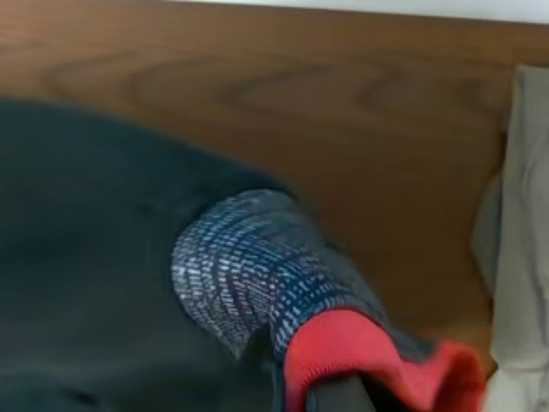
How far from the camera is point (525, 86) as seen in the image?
464mm

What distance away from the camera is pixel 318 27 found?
0.565 m

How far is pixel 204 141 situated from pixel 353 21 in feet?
0.629

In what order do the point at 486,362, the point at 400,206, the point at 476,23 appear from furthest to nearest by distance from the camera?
1. the point at 476,23
2. the point at 400,206
3. the point at 486,362

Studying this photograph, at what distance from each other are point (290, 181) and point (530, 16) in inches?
10.93

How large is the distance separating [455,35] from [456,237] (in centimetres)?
20.0

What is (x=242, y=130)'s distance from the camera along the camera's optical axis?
1.798ft

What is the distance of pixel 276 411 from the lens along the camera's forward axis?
0.221 feet

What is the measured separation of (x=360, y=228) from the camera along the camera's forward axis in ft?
1.651

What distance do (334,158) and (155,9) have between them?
0.858ft

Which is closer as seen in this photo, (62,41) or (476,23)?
(476,23)

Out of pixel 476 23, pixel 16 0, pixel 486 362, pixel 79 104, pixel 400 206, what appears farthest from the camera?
pixel 16 0

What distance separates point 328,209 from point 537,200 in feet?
0.569

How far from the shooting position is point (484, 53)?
1.729 ft

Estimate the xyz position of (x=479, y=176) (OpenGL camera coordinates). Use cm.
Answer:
(18.2, 2.7, -49.7)

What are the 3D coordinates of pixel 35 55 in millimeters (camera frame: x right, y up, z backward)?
(-258, 164, -614)

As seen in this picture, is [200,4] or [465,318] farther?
[200,4]

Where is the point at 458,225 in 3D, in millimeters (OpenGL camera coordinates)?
(159, -16, -489)

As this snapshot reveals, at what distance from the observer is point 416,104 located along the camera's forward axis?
525 millimetres

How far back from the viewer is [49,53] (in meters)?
0.611

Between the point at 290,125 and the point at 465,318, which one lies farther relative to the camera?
the point at 290,125

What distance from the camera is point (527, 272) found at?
1.431 feet

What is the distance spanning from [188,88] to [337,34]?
16.0 cm
